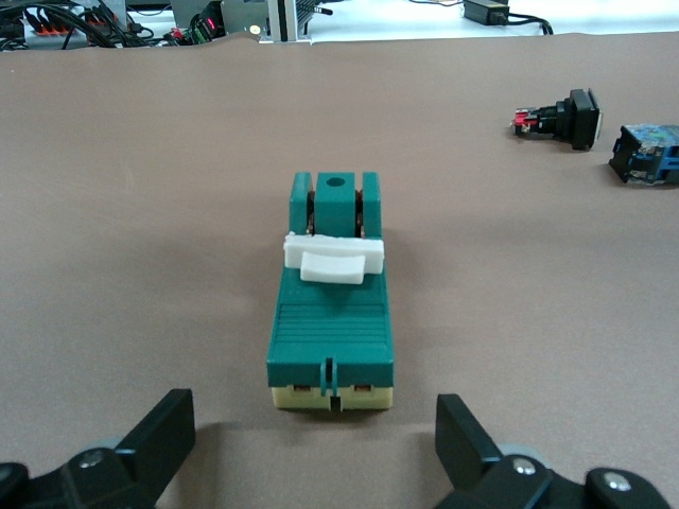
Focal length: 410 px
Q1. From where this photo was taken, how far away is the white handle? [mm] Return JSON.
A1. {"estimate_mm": 153}

